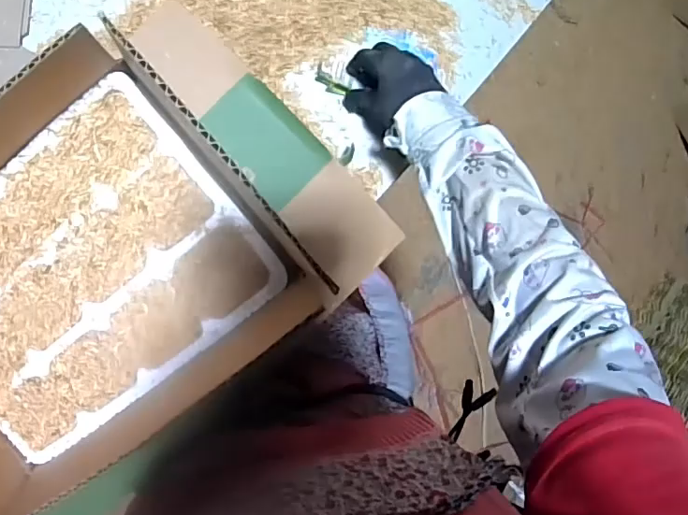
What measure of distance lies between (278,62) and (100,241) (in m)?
0.258

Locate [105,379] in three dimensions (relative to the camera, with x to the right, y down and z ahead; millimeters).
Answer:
(-160, 86, 365)

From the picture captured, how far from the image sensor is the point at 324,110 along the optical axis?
21.31 inches

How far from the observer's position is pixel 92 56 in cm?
33.3

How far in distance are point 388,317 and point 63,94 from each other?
405 mm

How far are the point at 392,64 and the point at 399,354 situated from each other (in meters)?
0.275

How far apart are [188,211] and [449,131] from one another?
0.714 feet

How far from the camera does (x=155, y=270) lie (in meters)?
0.362

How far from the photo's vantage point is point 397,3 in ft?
1.761

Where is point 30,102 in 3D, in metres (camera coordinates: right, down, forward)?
(-0.202, -0.103, 0.327)

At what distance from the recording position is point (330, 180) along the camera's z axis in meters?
0.457

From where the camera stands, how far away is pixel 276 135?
448mm

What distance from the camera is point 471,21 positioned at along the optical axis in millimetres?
564

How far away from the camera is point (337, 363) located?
1.735ft

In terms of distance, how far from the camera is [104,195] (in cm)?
34.7

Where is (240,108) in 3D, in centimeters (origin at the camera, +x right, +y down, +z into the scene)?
(-8.0, -11.9, 44.3)
